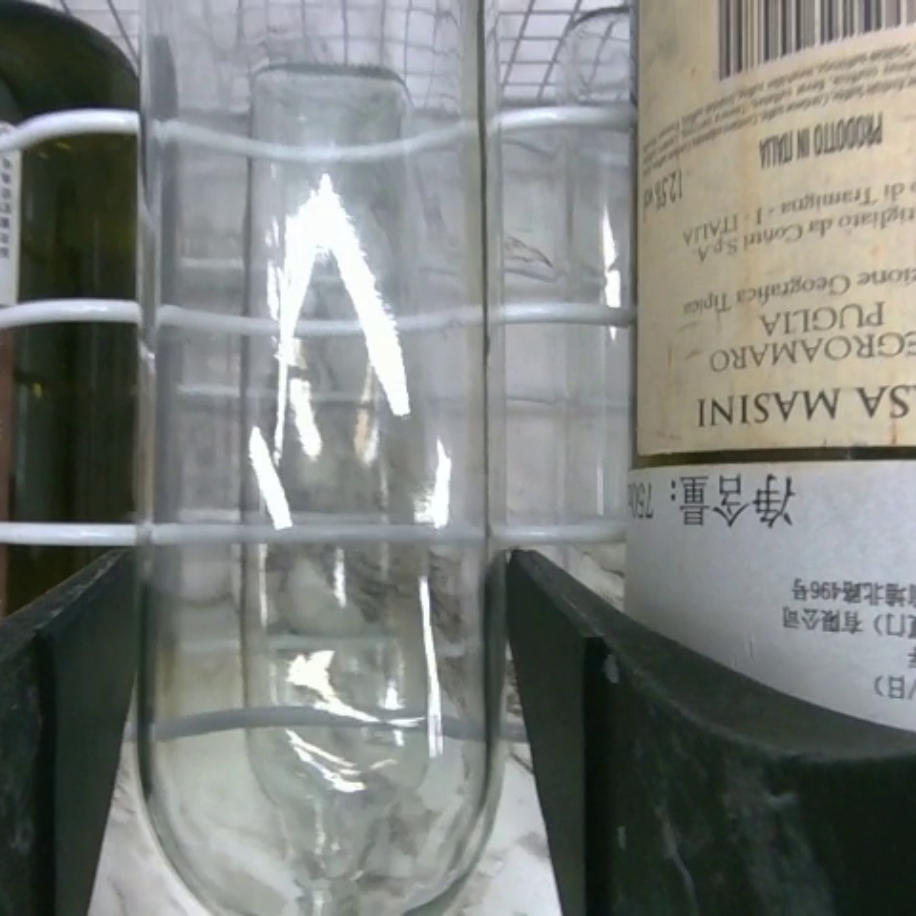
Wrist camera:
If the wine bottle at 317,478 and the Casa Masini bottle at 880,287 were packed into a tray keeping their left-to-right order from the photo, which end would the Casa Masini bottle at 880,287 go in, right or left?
right

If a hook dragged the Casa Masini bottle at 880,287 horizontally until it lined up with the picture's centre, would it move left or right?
left

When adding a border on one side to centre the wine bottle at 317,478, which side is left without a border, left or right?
right

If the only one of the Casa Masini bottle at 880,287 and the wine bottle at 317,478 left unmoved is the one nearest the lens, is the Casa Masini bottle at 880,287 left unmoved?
yes

